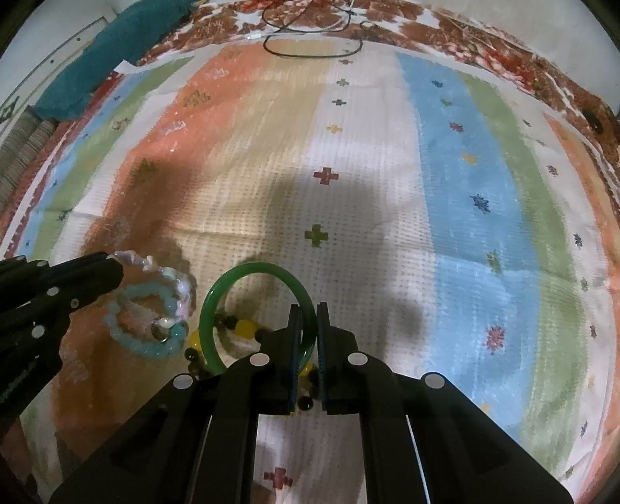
What distance separates the surface at (x=426, y=146) from the camera? Tell me briefly. The depth is 207 mm.
Say how much deeper the surface at (x=227, y=93) sits than the surface at (x=203, y=341). Tell me briefly. About 127 mm further away.
How much depth separates the surface at (x=209, y=369) from the surface at (x=515, y=193)? Tell me briefly. 47 mm more distance.
